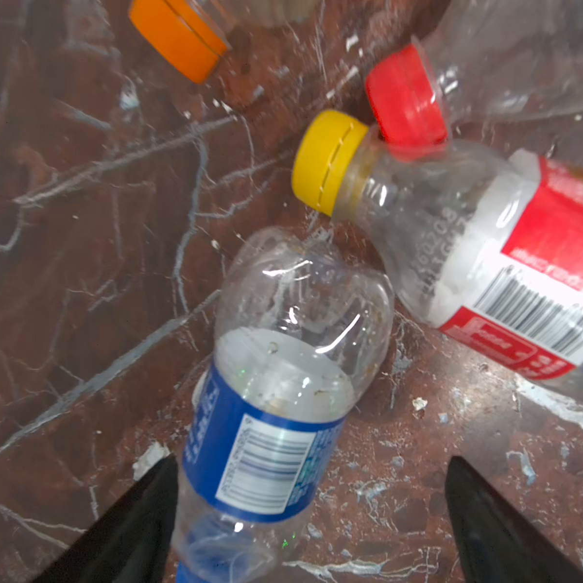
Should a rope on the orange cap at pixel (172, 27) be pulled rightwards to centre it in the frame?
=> yes
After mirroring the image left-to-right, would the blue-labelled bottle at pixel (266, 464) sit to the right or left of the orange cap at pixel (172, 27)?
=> left
